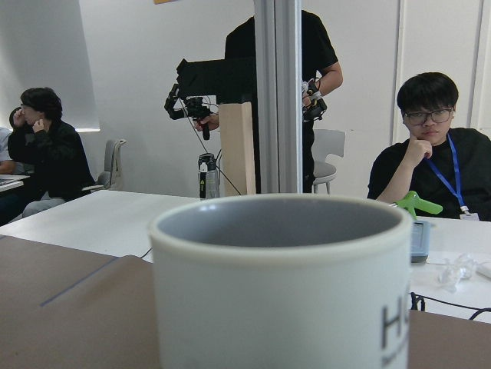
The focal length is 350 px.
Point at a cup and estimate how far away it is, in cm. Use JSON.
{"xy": [285, 280], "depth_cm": 8.8}
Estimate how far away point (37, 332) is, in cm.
56.5
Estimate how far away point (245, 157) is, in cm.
129.2
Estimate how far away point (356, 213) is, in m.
0.141
